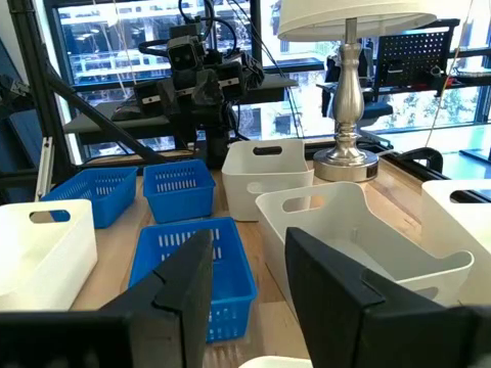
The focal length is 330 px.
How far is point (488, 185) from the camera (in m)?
0.407
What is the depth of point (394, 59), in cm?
225.9
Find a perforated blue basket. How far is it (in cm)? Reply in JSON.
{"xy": [89, 187], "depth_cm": 65.5}
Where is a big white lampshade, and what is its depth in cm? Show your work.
Location: (312, 18)
Endpoints: (280, 20), (434, 20)
Size in pixels = 434 − 280 = 154 px
Physical size ≈ 25.1 cm
Depth = focal length × physical size / size in pixels = 330 × 25.1 / 154 = 53.8 cm
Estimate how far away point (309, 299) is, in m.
0.084
